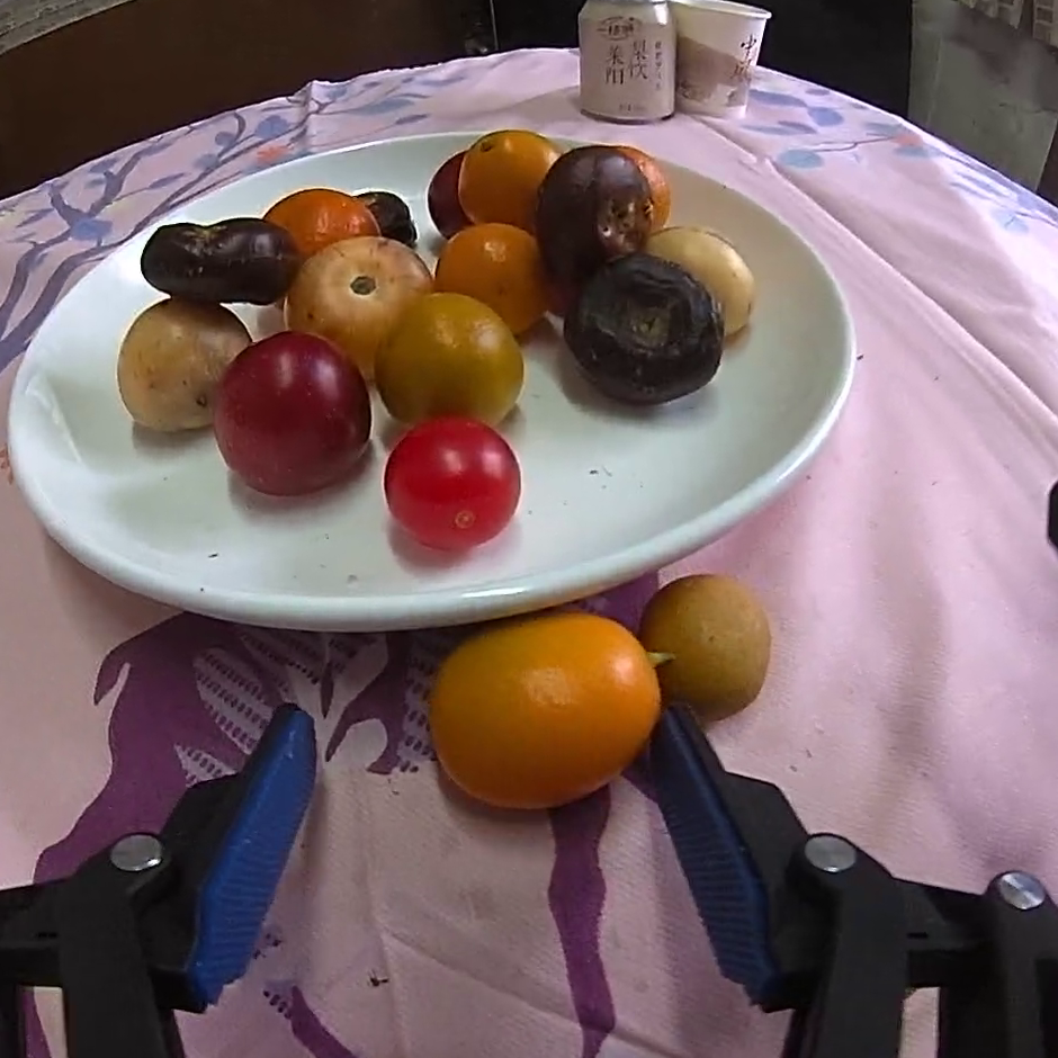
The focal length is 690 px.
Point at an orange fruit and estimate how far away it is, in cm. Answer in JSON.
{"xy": [544, 710], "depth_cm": 10.6}
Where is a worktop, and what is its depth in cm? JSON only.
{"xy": [940, 707], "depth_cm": 12.8}
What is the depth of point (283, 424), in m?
0.150
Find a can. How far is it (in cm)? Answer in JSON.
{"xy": [627, 56], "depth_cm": 35.1}
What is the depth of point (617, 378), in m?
0.175
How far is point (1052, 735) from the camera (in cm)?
11.7
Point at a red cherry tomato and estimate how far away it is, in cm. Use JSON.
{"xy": [453, 482], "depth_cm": 13.9}
